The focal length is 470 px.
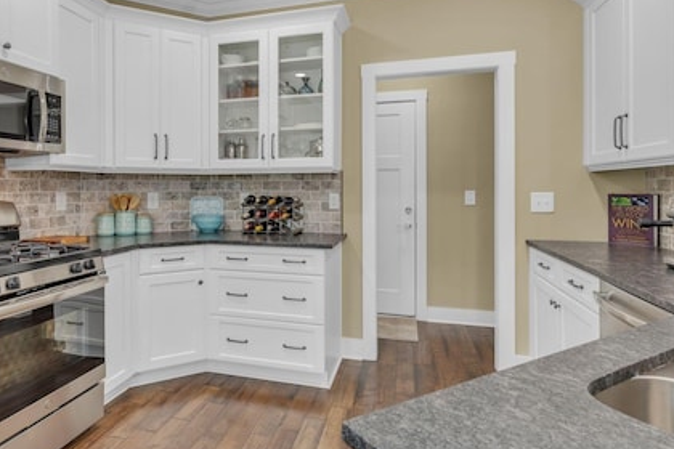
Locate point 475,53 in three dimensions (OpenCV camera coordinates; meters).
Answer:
(0.91, -1.15, 3.28)

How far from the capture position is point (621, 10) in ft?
8.51

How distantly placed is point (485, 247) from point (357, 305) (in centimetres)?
155

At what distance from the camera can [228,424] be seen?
2488mm

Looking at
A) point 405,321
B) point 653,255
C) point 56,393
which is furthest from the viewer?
point 405,321

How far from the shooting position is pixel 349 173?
3.50 metres

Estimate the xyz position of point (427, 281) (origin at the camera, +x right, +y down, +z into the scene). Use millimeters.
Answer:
(816, 520, 4675)

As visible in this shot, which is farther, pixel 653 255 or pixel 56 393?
pixel 653 255

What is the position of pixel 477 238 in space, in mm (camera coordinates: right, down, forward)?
(1228, 107, 4527)

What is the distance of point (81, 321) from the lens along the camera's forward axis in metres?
2.21

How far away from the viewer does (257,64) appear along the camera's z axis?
3.23m

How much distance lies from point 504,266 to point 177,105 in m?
2.48

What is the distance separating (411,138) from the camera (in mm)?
4563

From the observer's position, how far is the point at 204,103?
10.7 feet

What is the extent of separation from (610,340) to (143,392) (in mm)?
2524

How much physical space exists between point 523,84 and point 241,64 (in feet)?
6.22

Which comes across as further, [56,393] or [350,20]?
[350,20]

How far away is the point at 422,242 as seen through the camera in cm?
463

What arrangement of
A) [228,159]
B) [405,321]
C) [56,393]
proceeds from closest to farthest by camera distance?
[56,393], [228,159], [405,321]

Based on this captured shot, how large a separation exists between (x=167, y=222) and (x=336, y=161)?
138 centimetres

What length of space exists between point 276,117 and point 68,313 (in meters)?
1.82

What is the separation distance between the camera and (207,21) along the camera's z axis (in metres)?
3.50
